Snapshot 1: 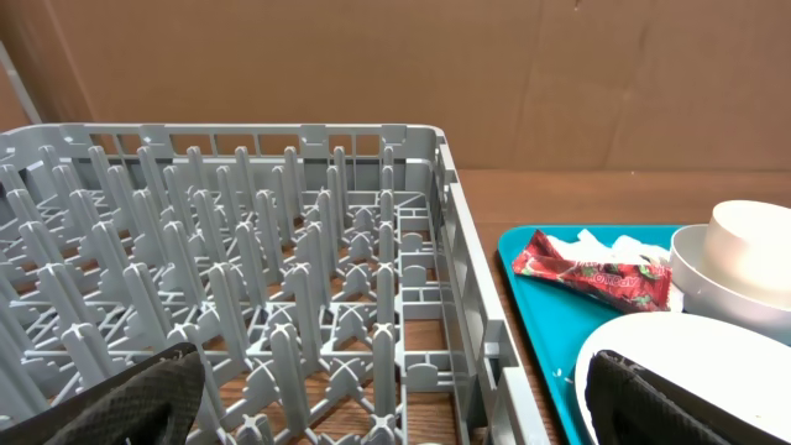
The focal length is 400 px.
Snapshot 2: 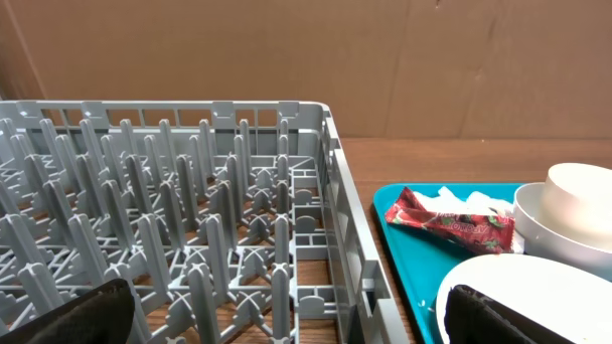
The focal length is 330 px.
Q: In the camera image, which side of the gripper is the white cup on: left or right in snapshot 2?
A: right
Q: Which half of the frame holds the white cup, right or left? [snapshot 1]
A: right
